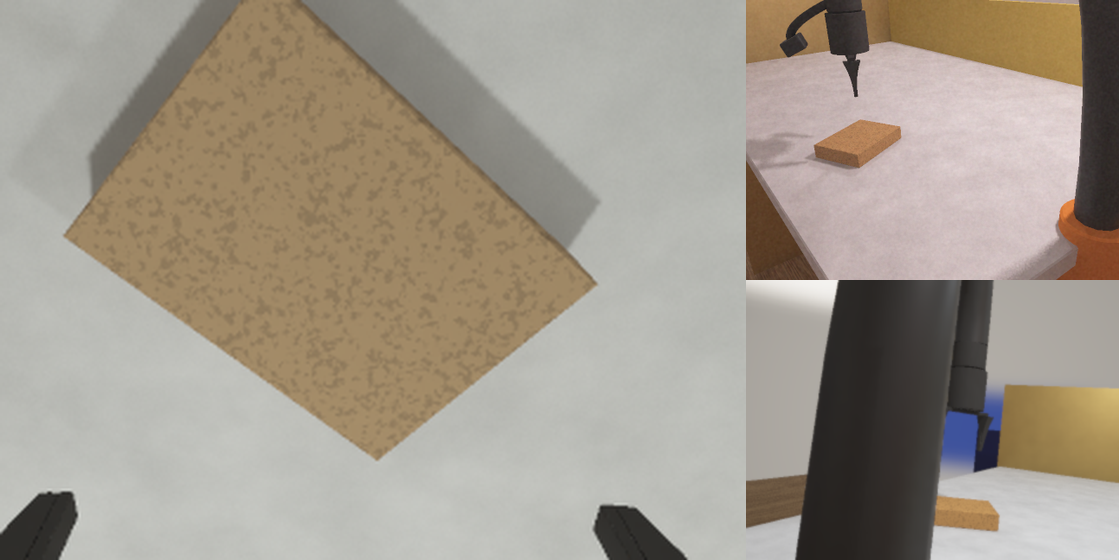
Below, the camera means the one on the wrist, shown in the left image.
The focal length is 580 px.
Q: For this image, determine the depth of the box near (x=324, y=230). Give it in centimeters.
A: 17.1 centimeters
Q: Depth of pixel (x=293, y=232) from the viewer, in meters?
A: 0.170 meters
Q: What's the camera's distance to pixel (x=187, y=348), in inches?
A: 8.5 inches
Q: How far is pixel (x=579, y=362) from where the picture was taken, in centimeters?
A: 23.2 centimeters
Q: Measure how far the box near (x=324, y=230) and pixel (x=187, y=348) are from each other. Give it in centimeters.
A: 8.4 centimeters
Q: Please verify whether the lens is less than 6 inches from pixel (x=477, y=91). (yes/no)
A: no
